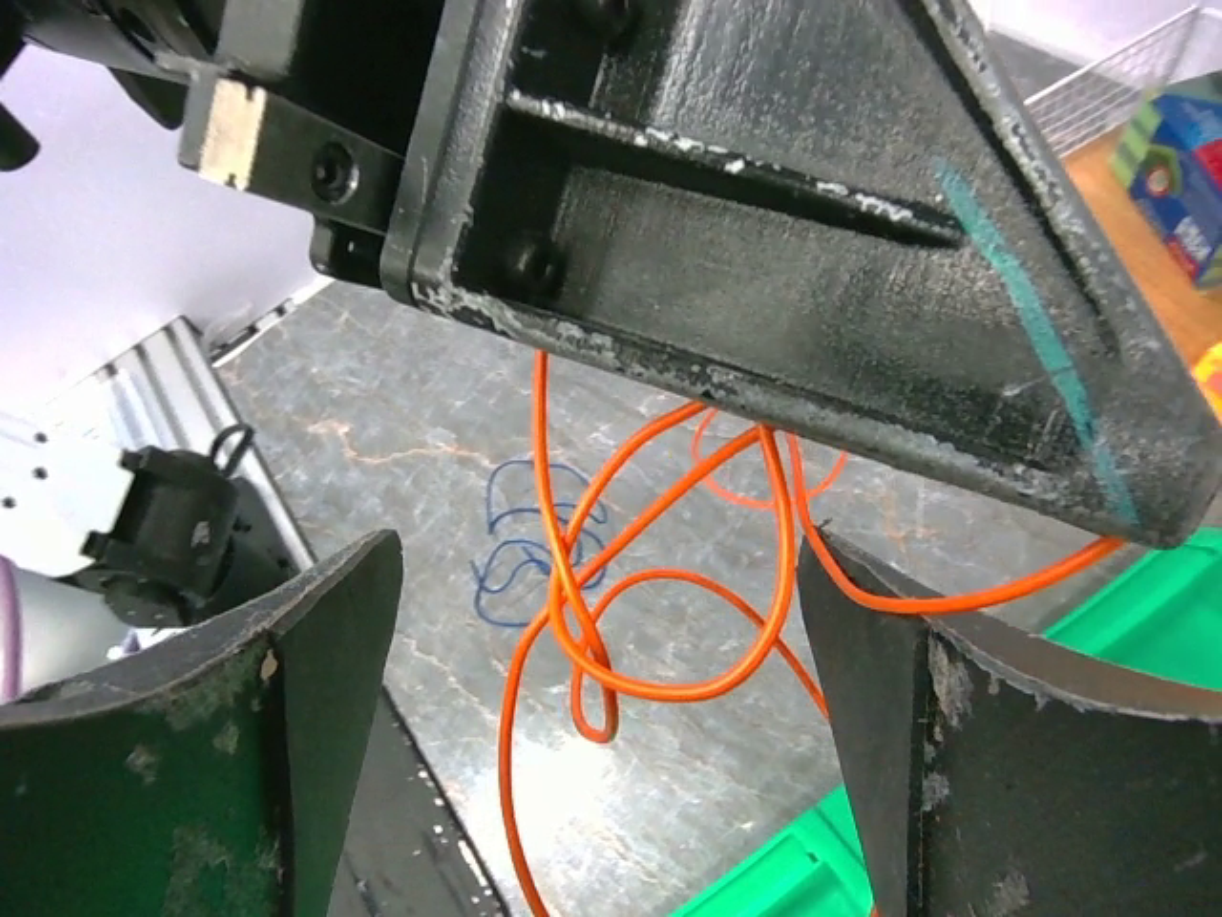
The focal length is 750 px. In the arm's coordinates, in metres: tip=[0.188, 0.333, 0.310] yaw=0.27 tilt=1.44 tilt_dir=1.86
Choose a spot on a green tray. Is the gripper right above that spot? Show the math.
Green tray: at (1152, 621)
Going straight down, the gripper lands at: (596, 551)
Gap right in the image ≈ 0.222 m
Gap up in the image ≈ 0.058 m (measured parallel to the ground, though from here the point appears below the landing spot)
Image right, in the arm's axes = (cos(yaw), sin(yaw)) = (cos(0.27), sin(0.27)) = (0.964, 0.267)
Image up, in the arm's axes = (-sin(yaw), cos(yaw)) = (-0.267, 0.964)
Move = gap right * image right + gap up * image up = 0.222 * (0.964, 0.267) + 0.058 * (-0.267, 0.964) = (0.199, 0.115) m
New position = tip + move = (0.188, 0.333) + (0.199, 0.115) = (0.387, 0.448) m
Distance to move = sqrt(0.199^2 + 0.115^2) = 0.230 m
Lined up (within 0.02 m)? 0.230 >= 0.02, so no
